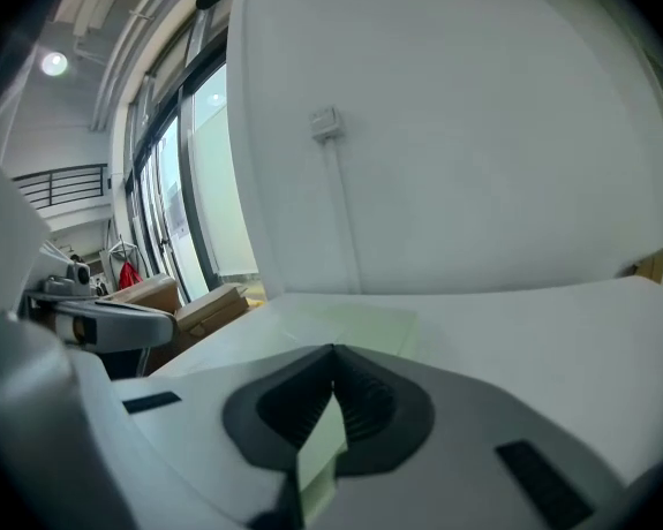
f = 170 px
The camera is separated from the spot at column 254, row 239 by 58.8 cm.
